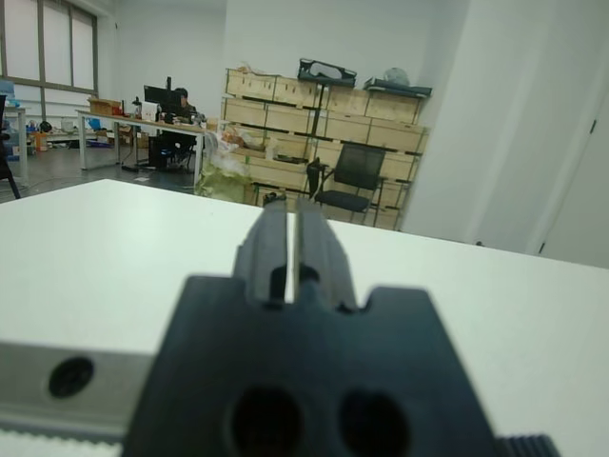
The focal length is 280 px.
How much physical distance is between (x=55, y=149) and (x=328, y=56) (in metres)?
3.70

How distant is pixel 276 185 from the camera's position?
2.40 meters

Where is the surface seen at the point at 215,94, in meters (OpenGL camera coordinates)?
(-0.938, 1.762, -3.657)

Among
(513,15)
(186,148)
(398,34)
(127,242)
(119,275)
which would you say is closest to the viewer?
(119,275)

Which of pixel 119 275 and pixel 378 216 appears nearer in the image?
pixel 119 275

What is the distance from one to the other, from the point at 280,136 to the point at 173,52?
2344 mm

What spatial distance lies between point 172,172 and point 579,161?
12.028 ft

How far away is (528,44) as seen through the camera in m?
1.86

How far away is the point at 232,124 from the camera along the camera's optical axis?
250.7cm

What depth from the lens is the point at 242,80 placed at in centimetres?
250.4

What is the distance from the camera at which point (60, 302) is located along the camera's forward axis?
0.26 m

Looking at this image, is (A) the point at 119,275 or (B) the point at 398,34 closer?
(A) the point at 119,275

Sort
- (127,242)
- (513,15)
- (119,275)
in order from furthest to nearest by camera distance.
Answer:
(513,15), (127,242), (119,275)

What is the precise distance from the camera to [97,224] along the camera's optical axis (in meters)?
0.42

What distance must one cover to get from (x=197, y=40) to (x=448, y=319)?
167.55 inches

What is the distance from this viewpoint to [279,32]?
2703 mm

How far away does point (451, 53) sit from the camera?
2052 millimetres

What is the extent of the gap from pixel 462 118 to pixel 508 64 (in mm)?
434

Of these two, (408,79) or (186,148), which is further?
(186,148)

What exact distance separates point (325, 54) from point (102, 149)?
3.14 m

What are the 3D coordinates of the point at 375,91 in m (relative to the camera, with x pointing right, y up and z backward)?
(0.757, 1.191, -2.420)

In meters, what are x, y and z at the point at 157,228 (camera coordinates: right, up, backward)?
(-0.200, 0.003, -0.431)

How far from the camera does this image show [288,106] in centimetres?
246.7
